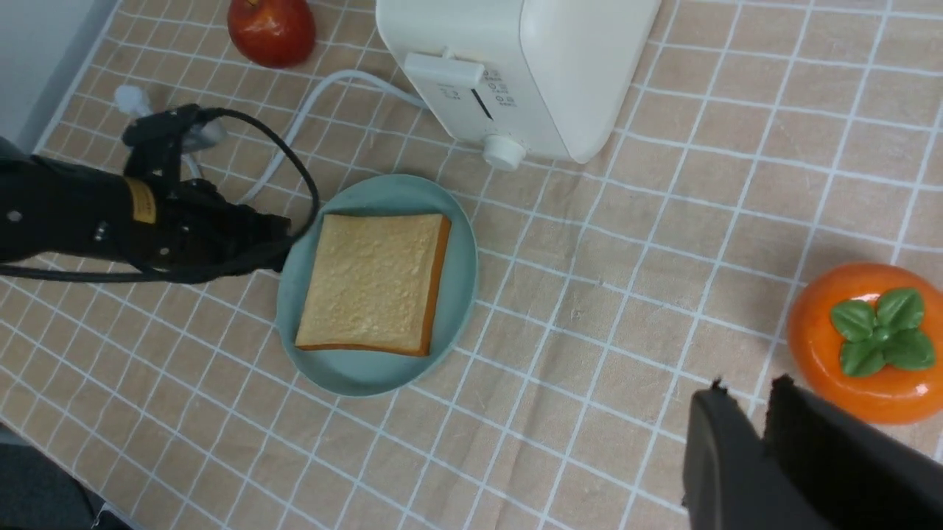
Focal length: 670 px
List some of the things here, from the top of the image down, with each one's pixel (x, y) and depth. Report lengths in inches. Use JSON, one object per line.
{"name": "white toaster", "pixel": [516, 79], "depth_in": 16.0}
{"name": "slice of bread", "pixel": [374, 284], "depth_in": 20.5}
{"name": "light blue plate", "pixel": [345, 373], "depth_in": 21.3}
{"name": "orange persimmon", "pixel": [891, 394], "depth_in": 13.3}

